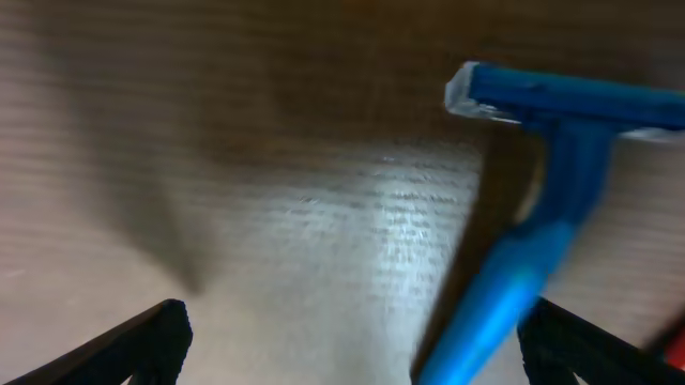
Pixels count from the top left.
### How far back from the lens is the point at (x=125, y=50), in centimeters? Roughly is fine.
Somewhere near 7 centimeters.

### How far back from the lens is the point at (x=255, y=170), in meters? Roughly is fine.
That's 0.08 meters.

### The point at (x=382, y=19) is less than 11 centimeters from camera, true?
yep

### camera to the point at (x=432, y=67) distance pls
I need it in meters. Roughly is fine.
Depth: 0.06 meters.

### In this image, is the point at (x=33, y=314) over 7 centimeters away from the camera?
yep

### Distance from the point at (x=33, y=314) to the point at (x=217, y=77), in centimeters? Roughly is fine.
~11 centimeters

